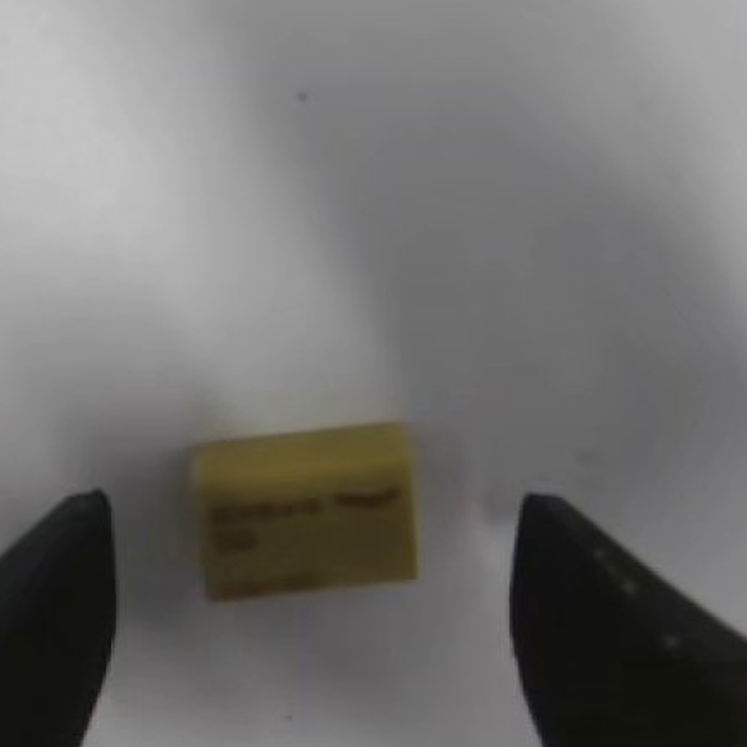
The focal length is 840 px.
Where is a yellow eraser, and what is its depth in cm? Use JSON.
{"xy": [310, 510], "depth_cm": 12.1}
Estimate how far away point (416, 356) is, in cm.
12.5
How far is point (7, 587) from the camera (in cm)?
9.0
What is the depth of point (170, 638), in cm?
13.7
